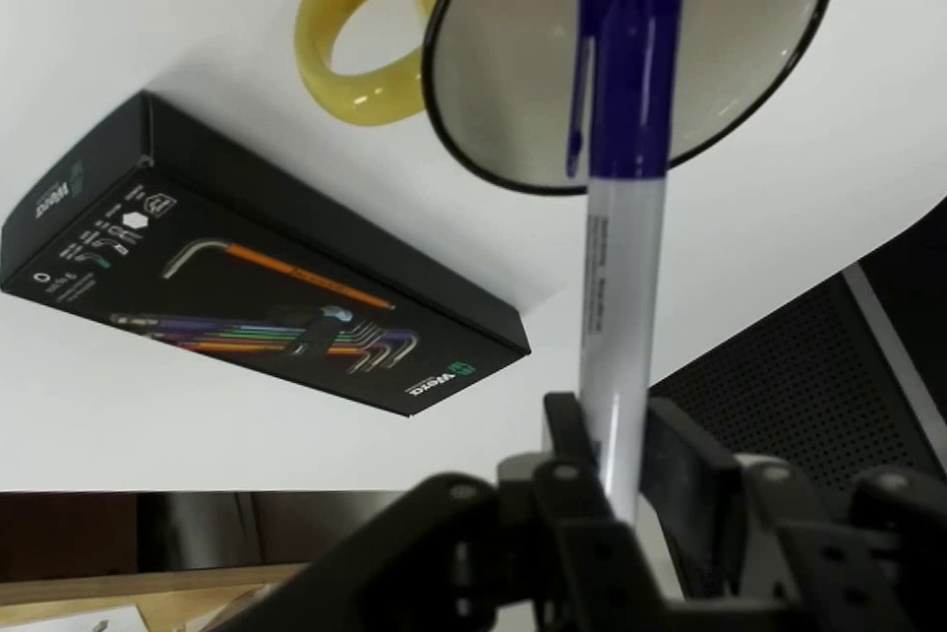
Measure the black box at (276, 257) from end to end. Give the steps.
Real size ~ 24.9 cm
Edges: (40, 180), (525, 338)
Size in the image = sqrt((525 - 40)**2 + (338 - 180)**2) = 510 px
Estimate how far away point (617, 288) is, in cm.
14.6
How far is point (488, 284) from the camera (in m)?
0.408
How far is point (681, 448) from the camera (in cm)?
14.0
